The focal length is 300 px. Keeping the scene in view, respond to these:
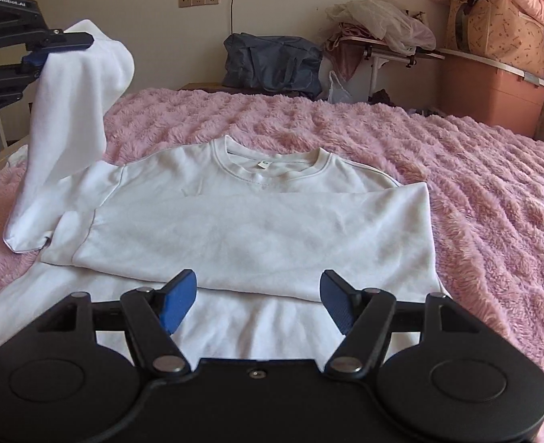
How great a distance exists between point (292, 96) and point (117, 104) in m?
0.974

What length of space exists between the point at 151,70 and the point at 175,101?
1127 mm

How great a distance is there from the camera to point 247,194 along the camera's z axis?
0.394 meters

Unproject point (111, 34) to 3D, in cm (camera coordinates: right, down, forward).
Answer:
(-105.5, -123.3, 150.2)

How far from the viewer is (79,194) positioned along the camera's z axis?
387 millimetres

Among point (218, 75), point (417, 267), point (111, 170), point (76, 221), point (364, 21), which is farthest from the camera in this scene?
point (218, 75)

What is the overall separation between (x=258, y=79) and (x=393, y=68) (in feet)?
2.451

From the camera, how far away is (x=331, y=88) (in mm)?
1460

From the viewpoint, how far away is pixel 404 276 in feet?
0.953

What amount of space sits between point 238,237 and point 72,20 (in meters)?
2.255

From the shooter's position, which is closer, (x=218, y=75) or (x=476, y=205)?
(x=476, y=205)

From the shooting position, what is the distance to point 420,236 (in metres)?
0.336

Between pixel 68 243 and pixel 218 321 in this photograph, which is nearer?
pixel 218 321

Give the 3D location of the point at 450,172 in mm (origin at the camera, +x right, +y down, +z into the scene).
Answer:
(321, -83, 463)

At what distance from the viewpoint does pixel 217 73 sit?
5.333 feet

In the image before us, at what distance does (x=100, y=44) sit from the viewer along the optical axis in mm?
250

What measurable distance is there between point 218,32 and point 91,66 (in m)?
1.574

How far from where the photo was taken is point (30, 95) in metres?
1.675

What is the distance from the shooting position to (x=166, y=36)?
1.515 metres

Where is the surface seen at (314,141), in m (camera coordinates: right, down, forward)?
(0.078, -0.146, 0.535)

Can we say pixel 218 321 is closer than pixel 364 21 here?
Yes

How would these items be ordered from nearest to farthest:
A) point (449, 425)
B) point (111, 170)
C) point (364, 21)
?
point (449, 425) < point (111, 170) < point (364, 21)

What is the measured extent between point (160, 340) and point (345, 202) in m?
0.354
